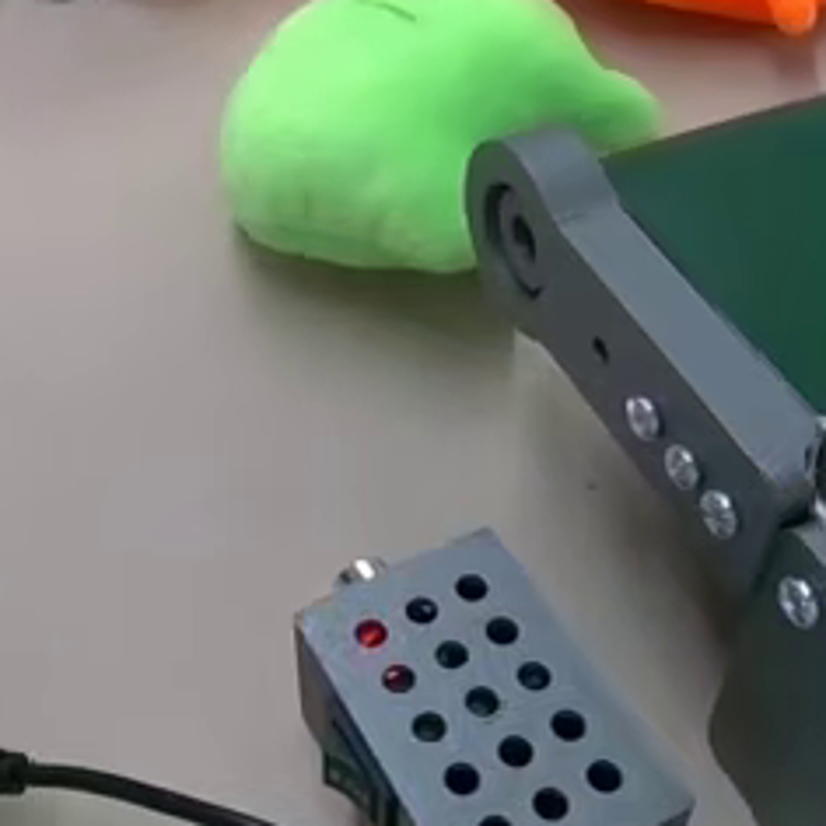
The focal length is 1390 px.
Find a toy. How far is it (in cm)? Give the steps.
Location: (362, 110)
Edges: (251, 236), (559, 11)
Size in pixels = √((559 − 251)² + (236 − 11)²) = 381 px
Actual size ≈ 8.9 cm
Distance = focal length × actual size ÷ size in pixels = 1390 × 8.9 ÷ 381 = 32.5 cm
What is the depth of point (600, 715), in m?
0.222
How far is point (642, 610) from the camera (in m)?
0.269
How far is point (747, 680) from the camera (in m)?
0.231
